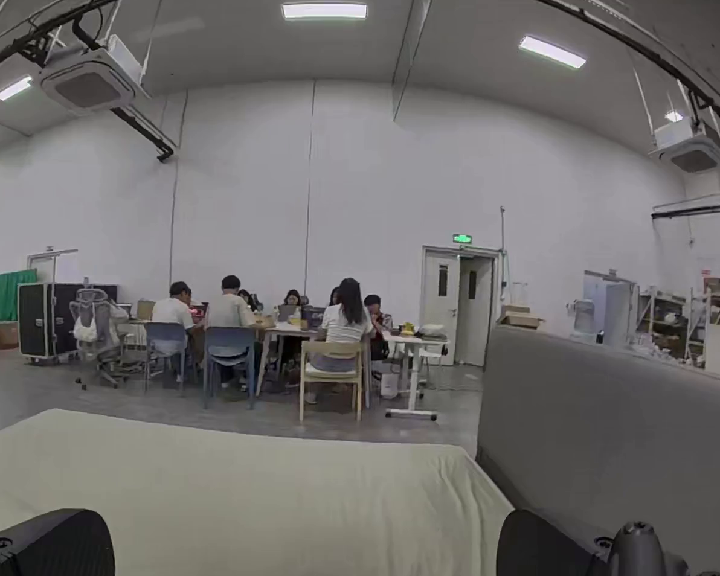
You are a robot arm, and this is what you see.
What is the distance between the point at (263, 108) and the point at (200, 416), measured point to point?
(a) 5.84 m
(b) 47.66 m
(c) 23.68 m
(d) 11.76 m
=> (a) 5.84 m
What is the distance between the point at (299, 197) and the point at (520, 366), measured point to point?
(a) 5.65 m
(b) 9.18 m
=> (a) 5.65 m
What is the distance between the point at (498, 528) and the point at (524, 294), measured point to point?
(a) 3.91 m
(b) 6.40 m
=> (b) 6.40 m
The point at (263, 108): less than 10 m from camera?
(a) No
(b) Yes
=> (b) Yes
Which has more distance from the camera: the point at (200, 416) or the point at (165, 300)?
(a) the point at (165, 300)
(b) the point at (200, 416)
=> (a) the point at (165, 300)
Distance of the point at (498, 528) from the lens?
(a) 0.72 m
(b) 1.30 m
(c) 2.35 m
=> (a) 0.72 m
